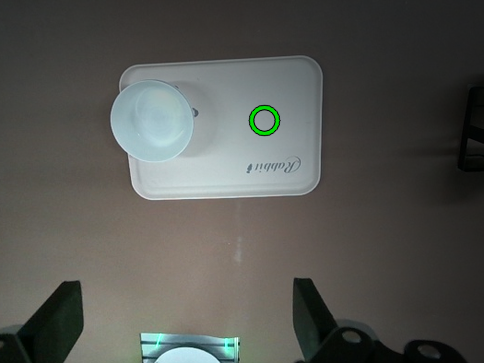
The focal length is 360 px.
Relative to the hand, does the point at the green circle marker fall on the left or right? right
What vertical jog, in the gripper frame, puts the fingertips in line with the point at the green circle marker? up 76 mm
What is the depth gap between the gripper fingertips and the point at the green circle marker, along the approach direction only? 401 mm
